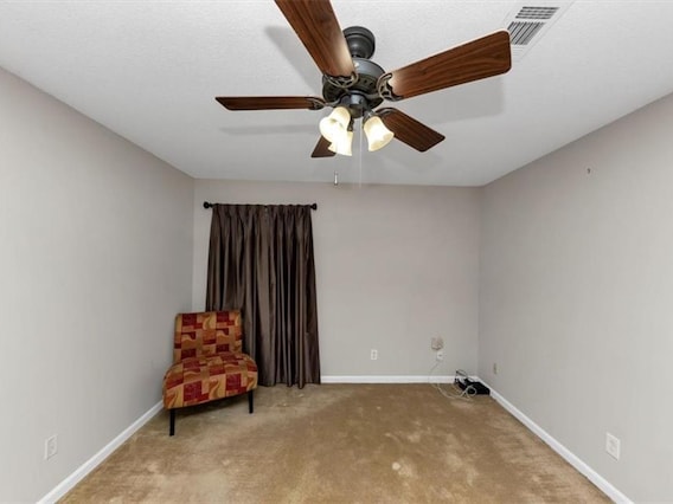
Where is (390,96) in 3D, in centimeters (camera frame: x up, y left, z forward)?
(55, -19, 114)

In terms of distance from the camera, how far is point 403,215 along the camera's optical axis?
12.4ft

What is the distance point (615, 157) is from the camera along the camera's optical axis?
76.5 inches

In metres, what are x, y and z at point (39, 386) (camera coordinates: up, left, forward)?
(-0.74, 1.64, 1.89)

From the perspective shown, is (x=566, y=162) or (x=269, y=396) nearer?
(x=566, y=162)

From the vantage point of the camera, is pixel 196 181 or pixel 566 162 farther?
pixel 196 181

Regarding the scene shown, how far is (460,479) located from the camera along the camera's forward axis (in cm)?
208

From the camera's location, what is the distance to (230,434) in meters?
2.63

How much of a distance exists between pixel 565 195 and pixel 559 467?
6.34ft

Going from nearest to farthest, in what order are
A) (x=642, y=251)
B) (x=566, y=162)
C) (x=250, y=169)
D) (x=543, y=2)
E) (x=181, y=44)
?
(x=543, y=2)
(x=181, y=44)
(x=642, y=251)
(x=566, y=162)
(x=250, y=169)

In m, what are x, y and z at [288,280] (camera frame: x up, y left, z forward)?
(-0.32, 0.53, 3.66)

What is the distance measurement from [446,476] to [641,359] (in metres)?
1.38

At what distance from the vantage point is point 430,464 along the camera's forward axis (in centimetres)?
223

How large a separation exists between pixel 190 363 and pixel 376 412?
68.4 inches

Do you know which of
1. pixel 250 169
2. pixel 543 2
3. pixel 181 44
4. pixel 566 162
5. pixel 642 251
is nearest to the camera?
pixel 543 2

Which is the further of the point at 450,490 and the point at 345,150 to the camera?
the point at 450,490

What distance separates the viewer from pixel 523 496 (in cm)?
193

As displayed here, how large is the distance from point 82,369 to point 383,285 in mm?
2734

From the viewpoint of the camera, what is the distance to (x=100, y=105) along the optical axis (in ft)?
6.56

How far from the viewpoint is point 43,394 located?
1910 mm

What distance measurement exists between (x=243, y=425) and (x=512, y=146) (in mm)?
3114

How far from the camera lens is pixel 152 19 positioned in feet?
4.10

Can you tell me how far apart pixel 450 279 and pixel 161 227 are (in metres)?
3.08
